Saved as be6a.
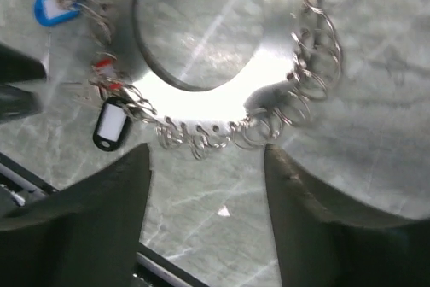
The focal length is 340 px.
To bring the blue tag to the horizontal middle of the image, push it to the right.
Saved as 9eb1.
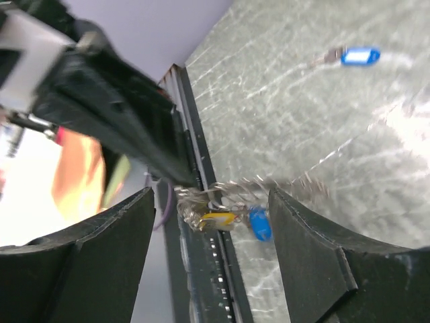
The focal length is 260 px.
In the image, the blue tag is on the right.
